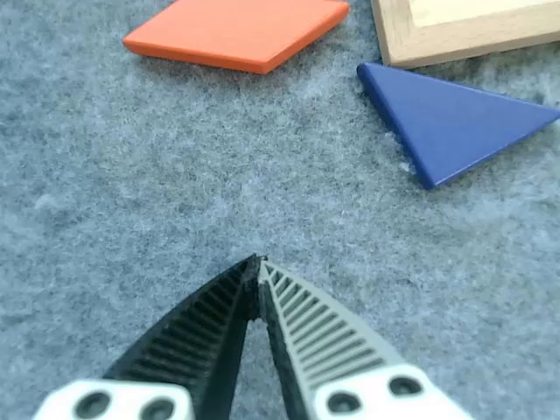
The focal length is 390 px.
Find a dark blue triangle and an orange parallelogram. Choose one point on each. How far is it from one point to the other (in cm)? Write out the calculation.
Dark blue triangle: at (454, 122), depth ~ 12.0 cm
Orange parallelogram: at (235, 31), depth ~ 12.6 cm
Gap in the image plane ~ 7.4 cm
Depth gap = 12.6 - 12.0 = 0.6 cm
Total distance = sqrt(gap in the image plane**2 + depth gap**2) = sqrt(7.4**2 + 0.6**2) = 7.4 cm
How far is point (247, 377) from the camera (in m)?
0.130
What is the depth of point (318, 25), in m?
0.125
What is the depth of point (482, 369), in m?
0.123
